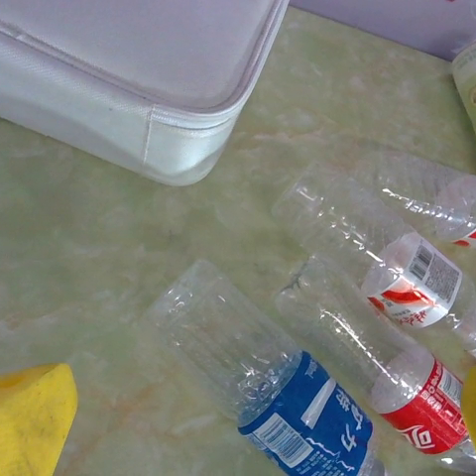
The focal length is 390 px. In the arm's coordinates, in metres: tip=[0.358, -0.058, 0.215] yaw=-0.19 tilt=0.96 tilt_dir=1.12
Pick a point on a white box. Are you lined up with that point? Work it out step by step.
White box: pixel (142, 83)
Spot straight below the gripper: (166, 384)
Gap right in the image ≈ -0.045 m
Gap up in the image ≈ 0.169 m
Image right, in the arm's axes = (cos(yaw), sin(yaw)) = (cos(-0.19), sin(-0.19)) = (0.982, -0.189)
Image up, in the arm's axes = (-sin(yaw), cos(yaw)) = (0.189, 0.982)
Move = gap right × image right + gap up × image up = -0.045 × (0.982, -0.189) + 0.169 × (0.189, 0.982) = (-0.012, 0.174) m
New position = tip + move = (0.358, -0.058) + (-0.012, 0.174) = (0.346, 0.116) m
Length of the move = √((-0.012)² + 0.174²) = 0.174 m
Lined up (within 0.02 m)? 0.174 ≥ 0.02, so no
